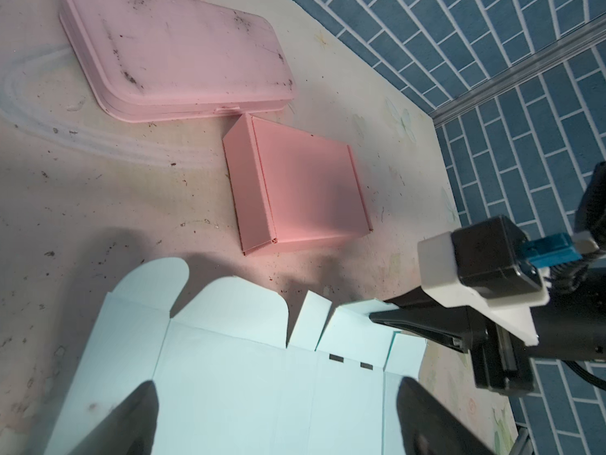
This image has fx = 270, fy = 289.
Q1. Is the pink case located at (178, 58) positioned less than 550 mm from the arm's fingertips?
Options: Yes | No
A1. Yes

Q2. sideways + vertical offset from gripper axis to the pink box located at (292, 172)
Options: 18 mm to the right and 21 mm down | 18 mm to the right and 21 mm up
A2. 18 mm to the right and 21 mm up

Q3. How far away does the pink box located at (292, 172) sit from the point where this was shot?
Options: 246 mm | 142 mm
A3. 246 mm

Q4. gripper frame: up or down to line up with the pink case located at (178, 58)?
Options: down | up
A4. up

